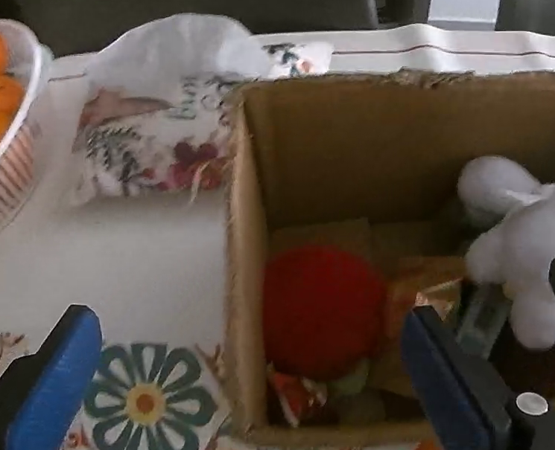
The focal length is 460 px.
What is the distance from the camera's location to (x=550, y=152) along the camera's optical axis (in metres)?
0.236

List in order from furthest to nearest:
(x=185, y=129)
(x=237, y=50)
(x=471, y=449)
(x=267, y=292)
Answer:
(x=185, y=129) → (x=237, y=50) → (x=267, y=292) → (x=471, y=449)

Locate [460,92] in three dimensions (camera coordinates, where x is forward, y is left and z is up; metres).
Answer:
(0.194, -0.085, 0.060)

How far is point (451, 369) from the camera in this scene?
0.299ft

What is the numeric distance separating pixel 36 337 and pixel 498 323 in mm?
311

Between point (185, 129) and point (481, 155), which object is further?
point (185, 129)

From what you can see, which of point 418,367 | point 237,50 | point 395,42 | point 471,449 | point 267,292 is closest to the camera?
point 471,449

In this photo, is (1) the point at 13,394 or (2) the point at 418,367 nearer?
(1) the point at 13,394

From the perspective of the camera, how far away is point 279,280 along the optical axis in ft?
0.757

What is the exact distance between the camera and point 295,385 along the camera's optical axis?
0.752 feet

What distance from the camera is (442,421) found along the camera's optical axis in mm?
89

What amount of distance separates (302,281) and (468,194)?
10.1 centimetres

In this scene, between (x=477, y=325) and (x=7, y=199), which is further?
(x=7, y=199)

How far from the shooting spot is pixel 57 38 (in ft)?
1.391

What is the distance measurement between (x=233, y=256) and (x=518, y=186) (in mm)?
159

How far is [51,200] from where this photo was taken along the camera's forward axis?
13.94 inches

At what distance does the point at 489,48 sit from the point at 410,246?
0.804ft

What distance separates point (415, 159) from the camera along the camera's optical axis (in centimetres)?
24.3

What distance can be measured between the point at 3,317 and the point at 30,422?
0.291 meters

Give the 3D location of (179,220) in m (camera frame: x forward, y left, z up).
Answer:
(0.338, 0.073, 0.003)

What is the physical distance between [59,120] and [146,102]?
14.2 centimetres

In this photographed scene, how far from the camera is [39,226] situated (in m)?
0.344

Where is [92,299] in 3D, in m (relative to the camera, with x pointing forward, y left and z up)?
(0.313, 0.135, -0.056)
